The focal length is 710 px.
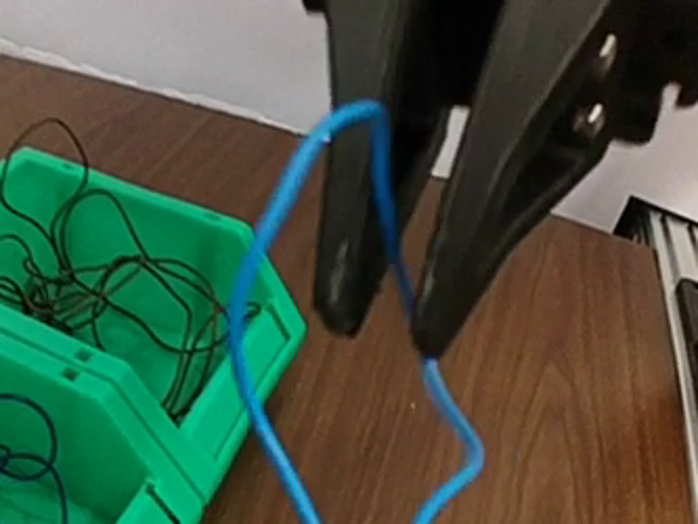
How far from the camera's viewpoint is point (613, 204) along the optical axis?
63.2 centimetres

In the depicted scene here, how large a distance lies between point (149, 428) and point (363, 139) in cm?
18.0

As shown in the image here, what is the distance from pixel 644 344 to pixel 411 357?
17.6 cm

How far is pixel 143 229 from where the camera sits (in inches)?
13.72

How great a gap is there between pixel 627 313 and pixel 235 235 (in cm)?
29.9

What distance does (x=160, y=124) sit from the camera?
1.849ft

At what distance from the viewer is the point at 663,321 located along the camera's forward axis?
0.484 m

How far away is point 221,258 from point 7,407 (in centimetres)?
12.8

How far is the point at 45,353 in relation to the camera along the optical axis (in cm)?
24.8

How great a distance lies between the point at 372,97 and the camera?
0.114m

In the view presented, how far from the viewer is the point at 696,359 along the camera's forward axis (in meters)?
0.439

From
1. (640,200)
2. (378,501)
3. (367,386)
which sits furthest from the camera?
(640,200)

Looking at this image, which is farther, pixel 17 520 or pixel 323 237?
pixel 17 520

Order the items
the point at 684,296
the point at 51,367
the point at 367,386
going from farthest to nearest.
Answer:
the point at 684,296
the point at 367,386
the point at 51,367

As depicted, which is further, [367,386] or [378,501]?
[367,386]

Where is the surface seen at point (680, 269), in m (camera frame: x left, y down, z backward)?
(-0.278, 0.005, -0.549)

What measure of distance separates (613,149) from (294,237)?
0.315m

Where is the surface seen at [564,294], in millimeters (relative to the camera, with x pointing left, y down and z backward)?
(-153, 23, -485)

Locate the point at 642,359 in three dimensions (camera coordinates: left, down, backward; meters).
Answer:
(-0.197, 0.065, -0.443)

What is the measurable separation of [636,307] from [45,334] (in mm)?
406

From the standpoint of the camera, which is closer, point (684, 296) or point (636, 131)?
point (636, 131)

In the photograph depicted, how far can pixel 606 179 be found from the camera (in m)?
0.620

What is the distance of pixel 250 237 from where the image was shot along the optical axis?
1.116 feet
